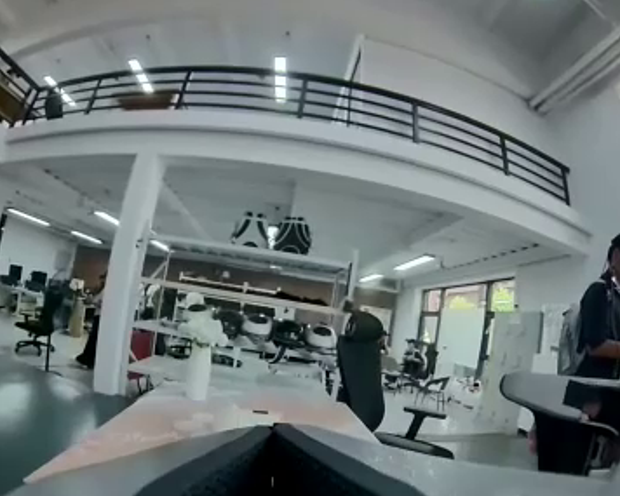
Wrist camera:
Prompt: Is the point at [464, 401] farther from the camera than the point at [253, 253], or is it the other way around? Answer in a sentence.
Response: Of the point at [464, 401] and the point at [253, 253], the one sitting further away is the point at [464, 401].

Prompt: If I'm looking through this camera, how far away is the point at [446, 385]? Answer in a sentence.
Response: The depth of the point at [446, 385] is 4.01 m.

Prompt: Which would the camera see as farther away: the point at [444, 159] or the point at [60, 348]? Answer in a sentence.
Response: Of the pair the point at [444, 159] and the point at [60, 348], the one farther out is the point at [60, 348].

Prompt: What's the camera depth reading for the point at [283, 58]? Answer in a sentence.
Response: Relative to the camera, the point at [283, 58] sits at a depth of 4.57 m.

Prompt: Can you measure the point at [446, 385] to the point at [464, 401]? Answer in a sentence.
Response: A straight line from the point at [446, 385] to the point at [464, 401] would be 0.40 m long.

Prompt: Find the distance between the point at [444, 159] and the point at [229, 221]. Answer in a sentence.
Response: The distance separating the point at [444, 159] and the point at [229, 221] is roughly 3.68 m.

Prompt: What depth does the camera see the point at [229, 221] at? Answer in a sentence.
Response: The point at [229, 221] has a depth from the camera of 4.82 m.

